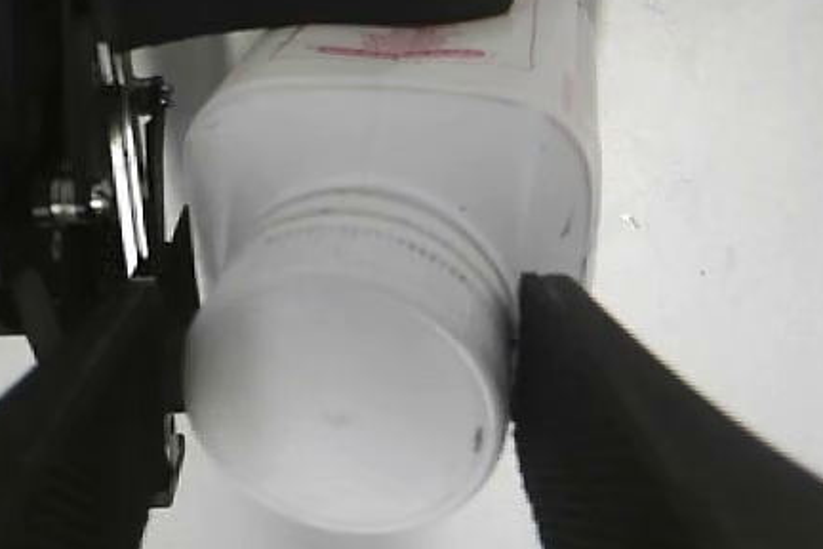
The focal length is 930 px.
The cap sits 11 centimeters from the camera.
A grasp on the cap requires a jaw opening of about 4 centimeters.
